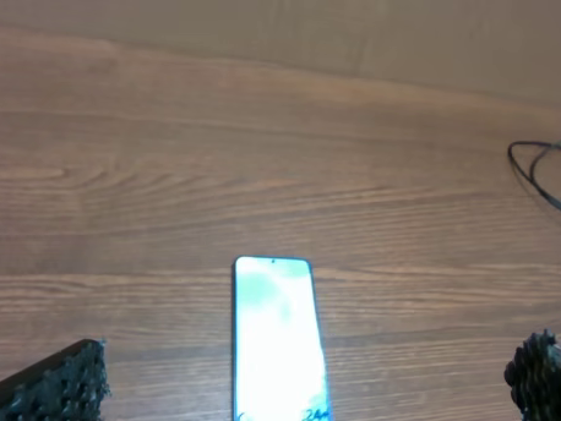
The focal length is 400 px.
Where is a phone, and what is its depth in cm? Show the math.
Position in the image: (281, 386)
Opposite edges: (234, 348), (321, 348)
Apparent span = 321 - 234 = 87 px
Real span: about 7.5 cm
Depth = focal length * real span / apparent span = 400 * 7.5 / 87 = 34.5 cm
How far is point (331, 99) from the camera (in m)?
0.599
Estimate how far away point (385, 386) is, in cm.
34.7
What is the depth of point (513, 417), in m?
0.359
